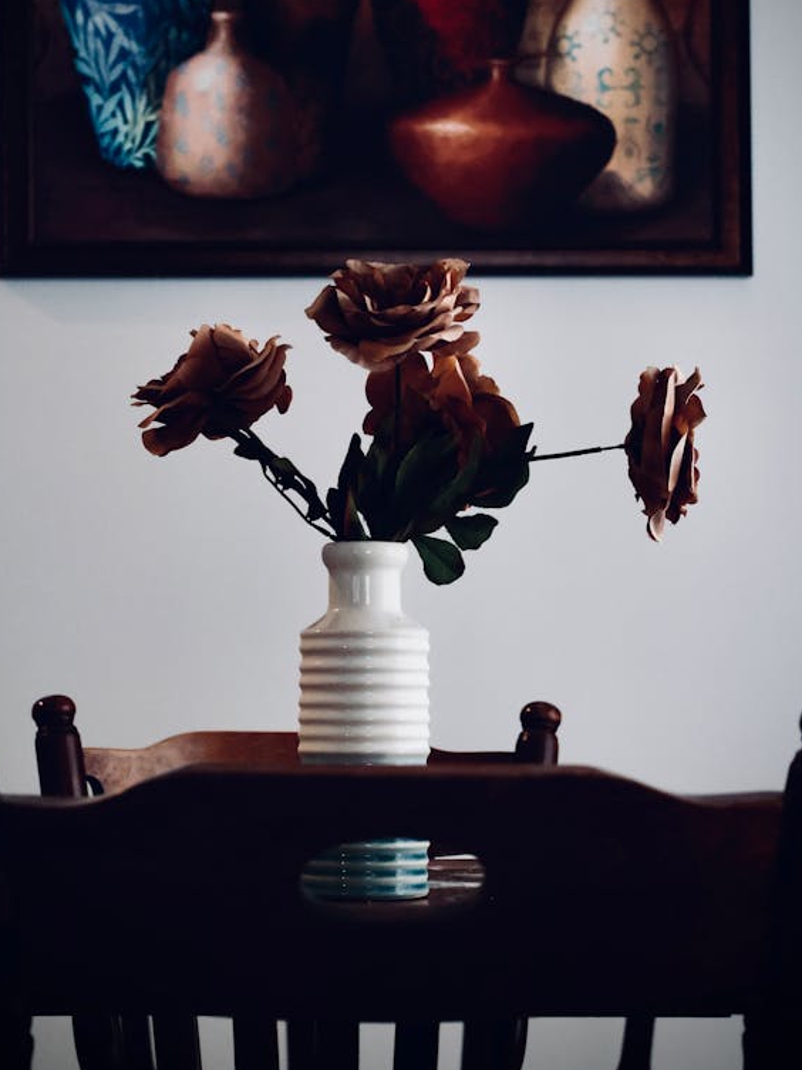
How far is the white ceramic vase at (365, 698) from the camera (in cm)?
105.3
